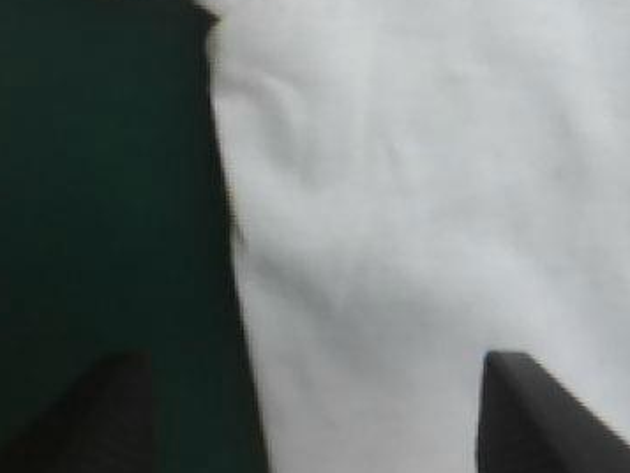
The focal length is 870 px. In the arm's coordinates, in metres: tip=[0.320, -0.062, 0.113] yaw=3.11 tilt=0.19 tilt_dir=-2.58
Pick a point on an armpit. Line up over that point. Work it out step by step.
Armpit: at (219, 6)
Spot straight below the gripper: (295, 330)
Gap right in the image ≈ -0.010 m
Gap up in the image ≈ 0.055 m
Image right, in the arm's axes = (cos(yaw), sin(yaw)) = (cos(3.11), sin(3.11)) = (-1.000, 0.032)
Image up, in the arm's axes = (-sin(yaw), cos(yaw)) = (-0.032, -1.000)
Move = gap right * image right + gap up * image up = -0.010 * (-1.000, 0.032) + 0.055 * (-0.032, -1.000) = (0.008, -0.055) m
Target = tip + move = (0.320, -0.062) + (0.008, -0.055) = (0.328, -0.117) m
Distance to move = sqrt(0.008^2 + (-0.055)^2) = 0.056 m
Already lined up (within 0.02 m)? 0.056 >= 0.02, so no
